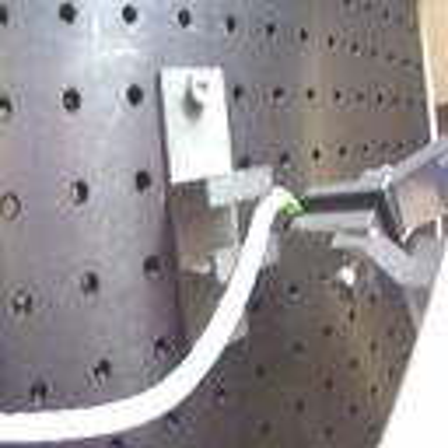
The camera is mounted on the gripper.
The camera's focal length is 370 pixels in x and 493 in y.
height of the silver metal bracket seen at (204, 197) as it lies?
approx. 2.8 cm
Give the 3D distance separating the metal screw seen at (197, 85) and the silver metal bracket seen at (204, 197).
approx. 4.0 cm
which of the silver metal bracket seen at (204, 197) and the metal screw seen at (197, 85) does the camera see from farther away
the metal screw
